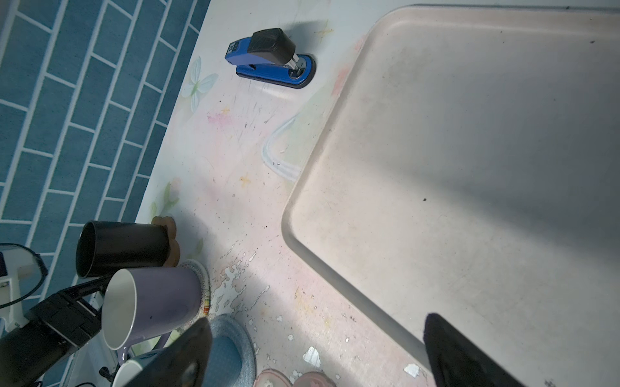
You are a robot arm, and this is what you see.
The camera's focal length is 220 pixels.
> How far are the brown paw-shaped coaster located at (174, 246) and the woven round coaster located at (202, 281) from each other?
0.102 m.
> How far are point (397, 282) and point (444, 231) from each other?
0.059 m.
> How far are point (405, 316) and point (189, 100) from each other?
0.508 m.
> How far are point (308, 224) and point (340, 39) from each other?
0.223 m.
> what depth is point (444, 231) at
0.188 m.
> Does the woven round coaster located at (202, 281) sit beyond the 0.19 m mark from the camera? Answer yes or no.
Yes.
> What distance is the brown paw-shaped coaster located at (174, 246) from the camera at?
0.390 m.
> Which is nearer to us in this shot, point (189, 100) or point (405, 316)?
Point (405, 316).
